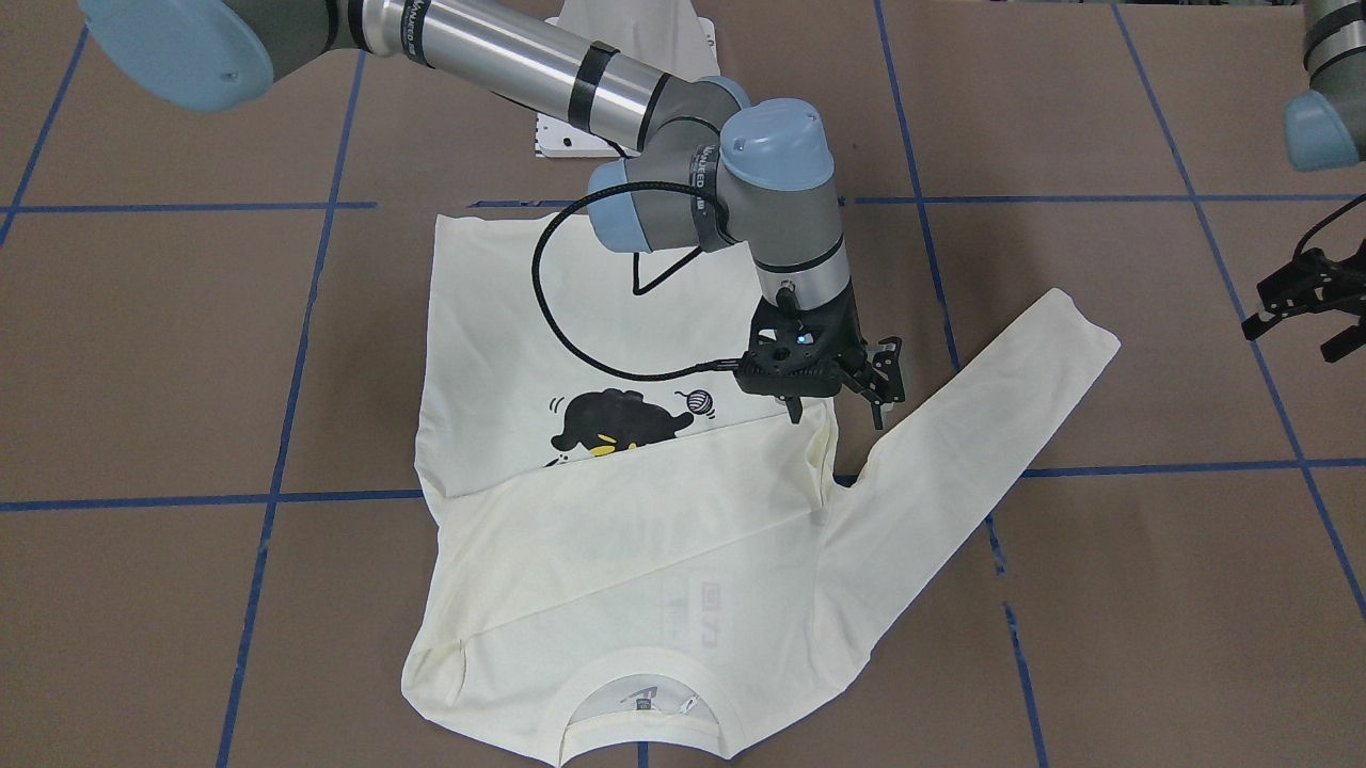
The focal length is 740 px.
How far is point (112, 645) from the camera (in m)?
0.75
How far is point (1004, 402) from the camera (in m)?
0.90
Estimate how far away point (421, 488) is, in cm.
81.4
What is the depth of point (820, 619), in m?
0.78
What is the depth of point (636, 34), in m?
0.92
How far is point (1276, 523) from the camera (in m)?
0.85
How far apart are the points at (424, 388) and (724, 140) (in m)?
0.51
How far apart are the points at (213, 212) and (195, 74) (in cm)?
47.5
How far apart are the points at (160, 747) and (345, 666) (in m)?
0.17
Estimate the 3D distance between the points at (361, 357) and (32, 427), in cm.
36.0
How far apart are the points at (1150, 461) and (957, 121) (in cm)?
55.0
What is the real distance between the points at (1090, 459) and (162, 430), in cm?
108.0
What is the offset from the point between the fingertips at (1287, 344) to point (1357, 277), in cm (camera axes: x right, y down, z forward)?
-1.0, -5.3, -8.9
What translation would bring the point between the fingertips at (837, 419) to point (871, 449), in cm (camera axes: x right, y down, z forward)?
6.6, 4.0, 12.3
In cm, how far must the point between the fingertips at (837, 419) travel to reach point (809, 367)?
18.9
